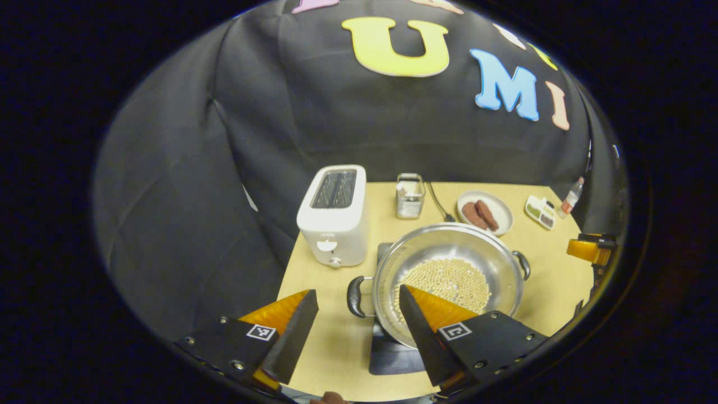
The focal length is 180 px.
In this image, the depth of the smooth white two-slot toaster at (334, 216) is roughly 30.1cm.
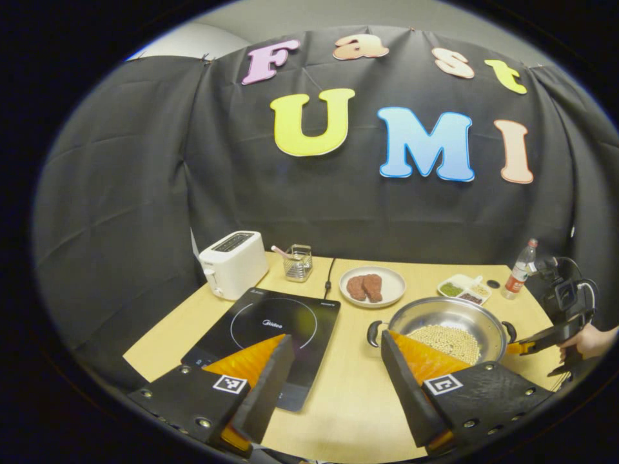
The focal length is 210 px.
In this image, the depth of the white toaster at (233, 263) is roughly 59.9cm.
